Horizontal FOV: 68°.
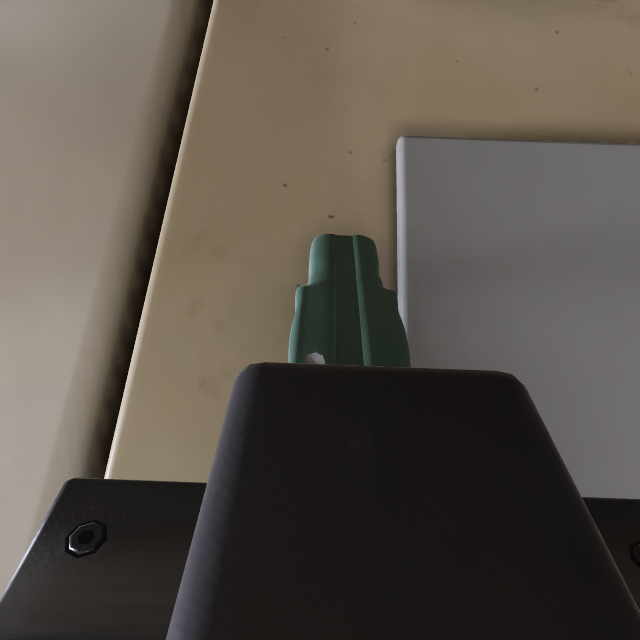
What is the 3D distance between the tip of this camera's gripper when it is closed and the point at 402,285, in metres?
0.026

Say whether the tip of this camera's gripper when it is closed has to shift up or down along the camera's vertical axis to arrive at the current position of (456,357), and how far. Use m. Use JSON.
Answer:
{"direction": "down", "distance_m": 0.035}

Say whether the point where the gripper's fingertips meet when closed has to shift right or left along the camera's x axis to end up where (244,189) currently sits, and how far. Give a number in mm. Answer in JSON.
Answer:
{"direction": "left", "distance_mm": 39}

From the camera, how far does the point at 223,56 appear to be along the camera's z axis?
0.215m

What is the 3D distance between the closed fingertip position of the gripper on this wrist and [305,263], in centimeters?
2.4

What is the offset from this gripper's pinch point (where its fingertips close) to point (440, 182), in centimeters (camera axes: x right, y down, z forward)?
(4.0, -3.2, 2.1)

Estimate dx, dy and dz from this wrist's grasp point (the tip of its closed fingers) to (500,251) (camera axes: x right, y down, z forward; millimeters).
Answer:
(60, -4, 12)

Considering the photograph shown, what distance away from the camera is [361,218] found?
0.192m

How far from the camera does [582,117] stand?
8.13 inches

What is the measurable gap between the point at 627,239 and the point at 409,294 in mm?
87

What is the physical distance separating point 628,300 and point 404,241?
3.31 inches

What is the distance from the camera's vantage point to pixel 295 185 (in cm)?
19.6

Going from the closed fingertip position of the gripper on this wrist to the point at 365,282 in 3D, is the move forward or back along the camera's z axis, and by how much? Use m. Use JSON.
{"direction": "back", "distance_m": 0.035}

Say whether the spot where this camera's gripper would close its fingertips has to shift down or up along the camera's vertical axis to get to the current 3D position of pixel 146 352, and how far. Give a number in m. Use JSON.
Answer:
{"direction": "down", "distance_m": 0.034}

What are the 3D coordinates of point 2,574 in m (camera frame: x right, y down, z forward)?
(-0.106, 0.085, 0.159)

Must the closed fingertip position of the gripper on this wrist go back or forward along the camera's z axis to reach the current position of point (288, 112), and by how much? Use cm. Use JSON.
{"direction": "forward", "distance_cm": 3.9}

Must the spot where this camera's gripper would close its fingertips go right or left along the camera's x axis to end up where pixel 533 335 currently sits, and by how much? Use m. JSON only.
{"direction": "right", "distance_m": 0.068}

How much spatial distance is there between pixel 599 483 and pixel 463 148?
0.133 meters

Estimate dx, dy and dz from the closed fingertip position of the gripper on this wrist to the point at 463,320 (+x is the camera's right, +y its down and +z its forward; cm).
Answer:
(4.4, 2.2, 0.5)

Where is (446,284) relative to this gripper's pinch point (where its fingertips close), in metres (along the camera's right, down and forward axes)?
(0.039, 0.009, 0.008)
